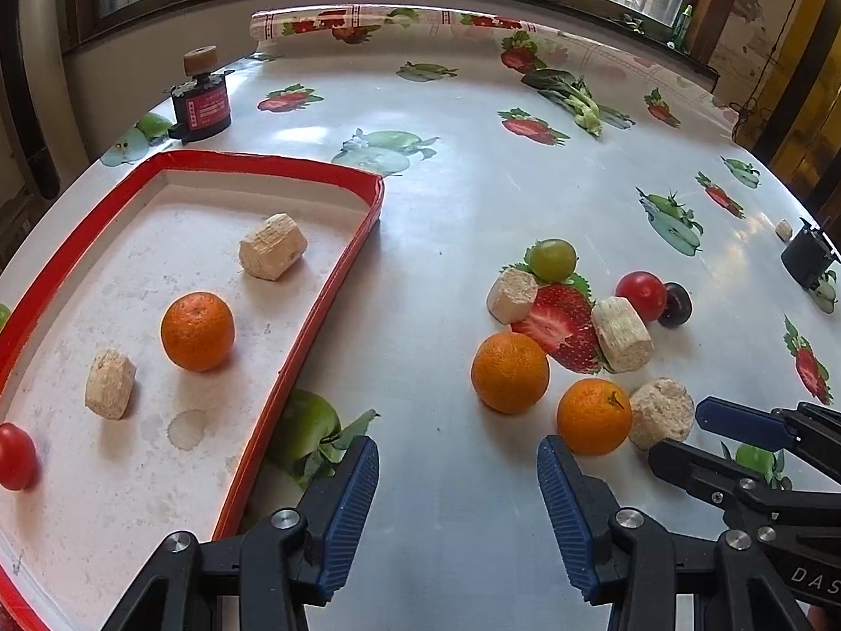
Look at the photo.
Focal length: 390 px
Input: If x-coordinates increased from the right edge toward the left edge, would the red tomato at column 644, row 292 have a higher x-coordinate than the orange at column 508, row 373?
1. no
2. yes
Output: 1
Input: Which way should a virtual pan shift the view, left or right, so that the red tomato at column 644, row 292 drifts toward the centre?
1. left
2. right
Output: 2
Input: Would the left arm have the shorter reach to the green fruit at column 550, row 260, if arms stood at the photo's left and right edges?
1. no
2. yes
Output: 1
